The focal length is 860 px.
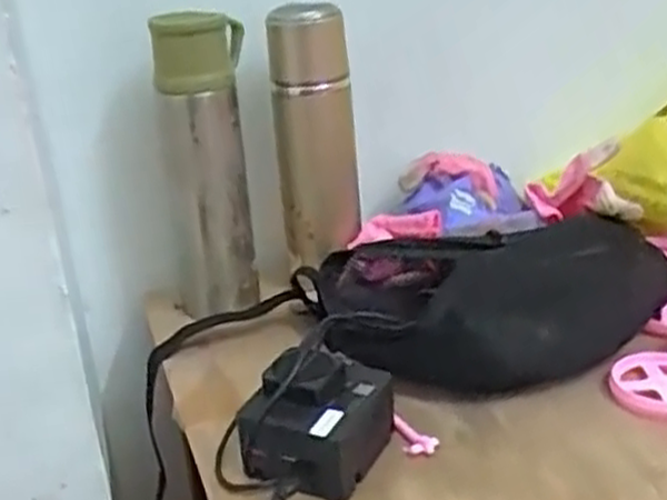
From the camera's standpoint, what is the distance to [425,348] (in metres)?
0.612

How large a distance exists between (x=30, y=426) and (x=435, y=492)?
0.305 metres

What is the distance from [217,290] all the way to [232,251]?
0.036m

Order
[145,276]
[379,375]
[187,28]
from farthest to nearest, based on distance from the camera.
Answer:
[145,276] > [187,28] > [379,375]

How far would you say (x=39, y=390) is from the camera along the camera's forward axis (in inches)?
23.92

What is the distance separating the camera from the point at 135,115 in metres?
0.728

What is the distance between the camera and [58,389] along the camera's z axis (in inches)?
24.22

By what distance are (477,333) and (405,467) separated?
0.142 m

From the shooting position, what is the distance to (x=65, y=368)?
0.612 metres

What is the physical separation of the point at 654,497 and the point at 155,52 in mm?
426

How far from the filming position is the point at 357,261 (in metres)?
0.702

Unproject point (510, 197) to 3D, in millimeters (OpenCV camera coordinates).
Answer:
(165, -49, 801)

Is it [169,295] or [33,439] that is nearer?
[33,439]

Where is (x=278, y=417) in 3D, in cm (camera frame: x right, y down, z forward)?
(-3.1, 9.4, 48.6)

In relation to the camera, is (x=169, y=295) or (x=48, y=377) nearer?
(x=48, y=377)

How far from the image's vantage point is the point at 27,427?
2.033ft

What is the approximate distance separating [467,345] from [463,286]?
0.046m

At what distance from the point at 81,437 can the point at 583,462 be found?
1.177ft

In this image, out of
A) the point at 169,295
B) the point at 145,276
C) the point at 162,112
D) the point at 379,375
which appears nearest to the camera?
the point at 379,375

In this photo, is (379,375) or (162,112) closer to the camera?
(379,375)

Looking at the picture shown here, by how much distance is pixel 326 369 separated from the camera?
51.8cm

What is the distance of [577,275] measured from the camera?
654mm

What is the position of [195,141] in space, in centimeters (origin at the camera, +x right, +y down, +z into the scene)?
(-11.1, -8.7, 68.8)
